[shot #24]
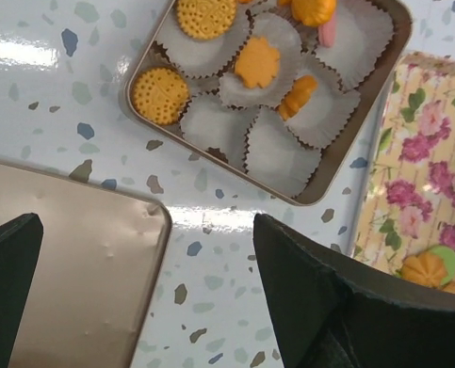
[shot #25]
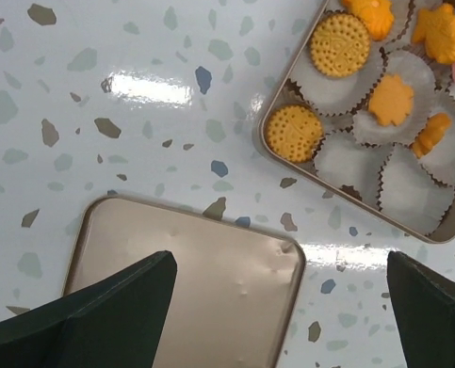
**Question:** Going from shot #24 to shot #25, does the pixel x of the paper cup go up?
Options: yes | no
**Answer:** yes

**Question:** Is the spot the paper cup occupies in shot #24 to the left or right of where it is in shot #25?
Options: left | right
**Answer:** left

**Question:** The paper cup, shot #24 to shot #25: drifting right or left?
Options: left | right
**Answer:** right

